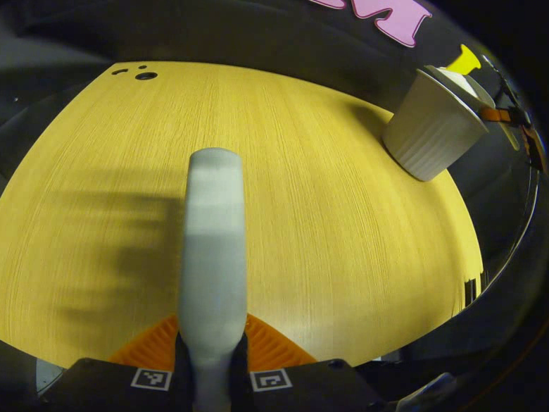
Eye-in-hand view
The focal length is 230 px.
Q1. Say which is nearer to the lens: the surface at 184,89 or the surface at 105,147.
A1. surface at 105,147

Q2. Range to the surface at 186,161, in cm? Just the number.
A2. 29.3

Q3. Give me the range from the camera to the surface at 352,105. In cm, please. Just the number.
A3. 60.5

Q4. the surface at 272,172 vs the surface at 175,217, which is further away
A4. surface at 272,172

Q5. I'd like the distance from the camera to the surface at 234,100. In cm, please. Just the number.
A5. 42.3

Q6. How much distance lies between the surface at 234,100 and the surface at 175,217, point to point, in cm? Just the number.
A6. 32.6

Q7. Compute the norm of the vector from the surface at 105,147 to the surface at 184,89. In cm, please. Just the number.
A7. 24.5

